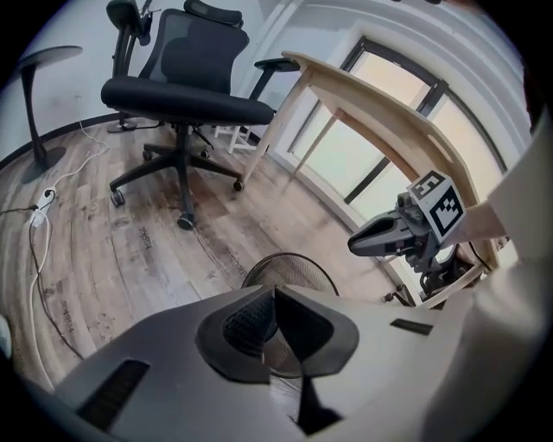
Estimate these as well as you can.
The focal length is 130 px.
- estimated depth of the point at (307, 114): 1.213 meters.
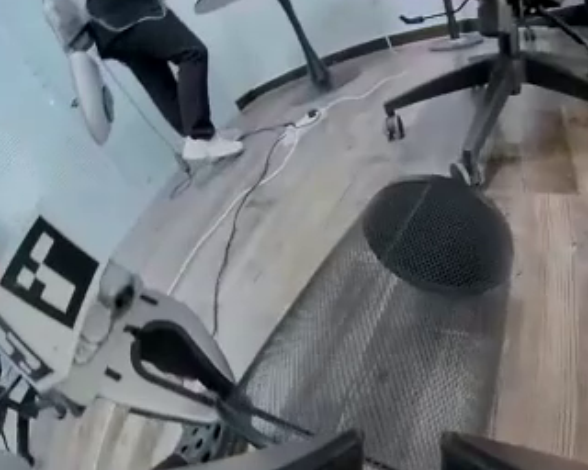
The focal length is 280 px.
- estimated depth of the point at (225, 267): 0.771 meters.
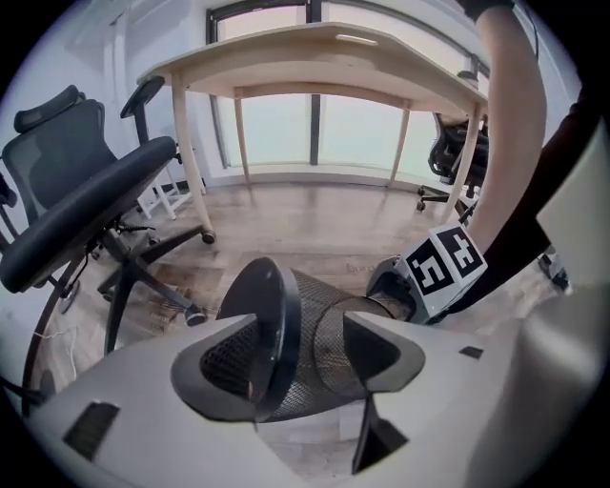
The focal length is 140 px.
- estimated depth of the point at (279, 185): 1.124 meters.
